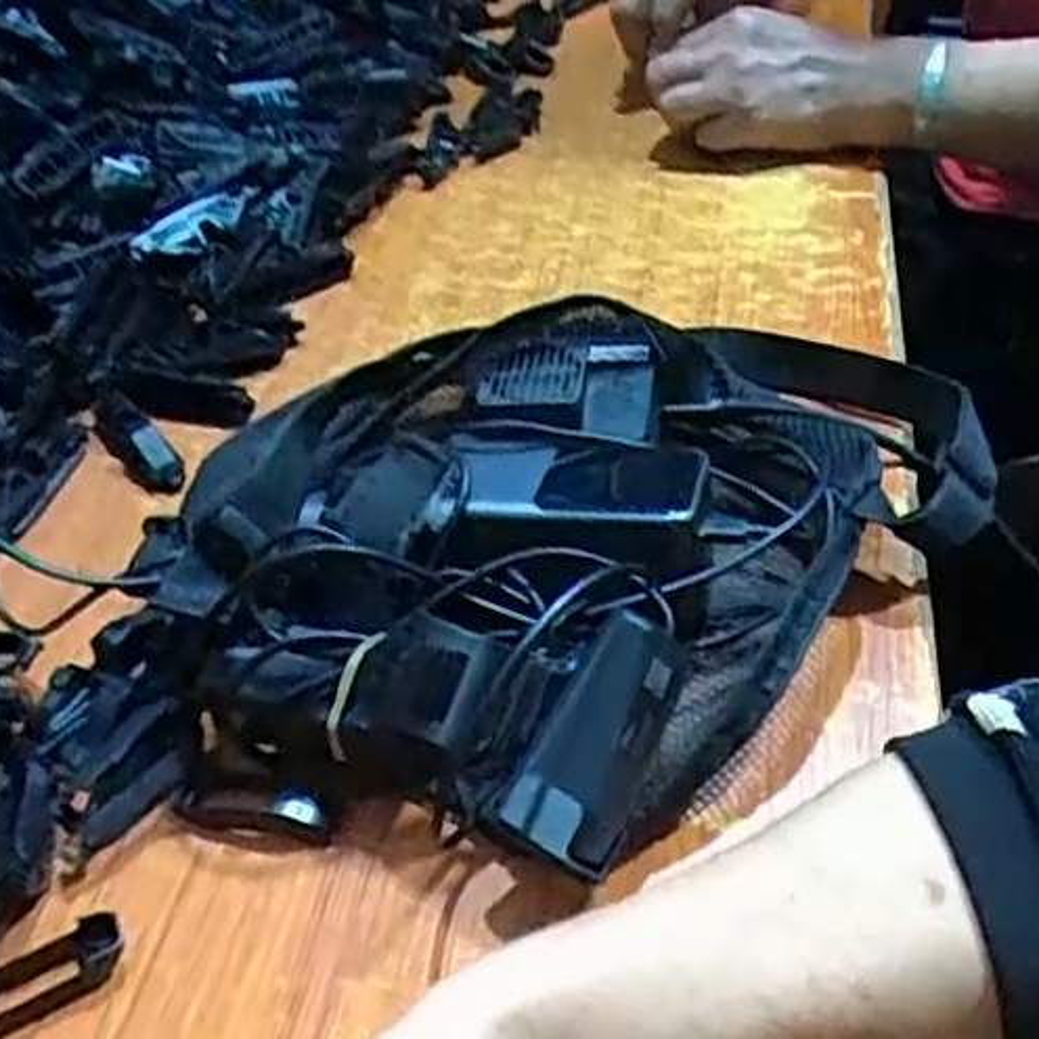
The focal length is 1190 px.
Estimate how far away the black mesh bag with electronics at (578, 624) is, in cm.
41.6
